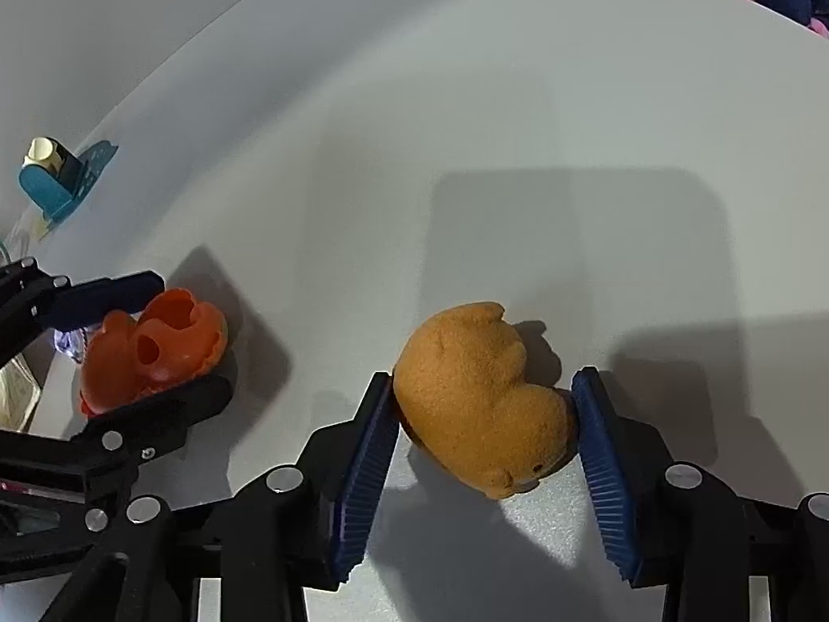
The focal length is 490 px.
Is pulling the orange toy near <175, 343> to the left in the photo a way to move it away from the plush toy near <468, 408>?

Yes.

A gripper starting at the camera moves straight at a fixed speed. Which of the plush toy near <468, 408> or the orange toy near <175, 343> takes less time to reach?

The plush toy.

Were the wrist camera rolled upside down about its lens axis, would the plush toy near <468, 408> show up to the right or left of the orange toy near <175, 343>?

Left.

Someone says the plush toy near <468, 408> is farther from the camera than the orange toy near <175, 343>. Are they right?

No.

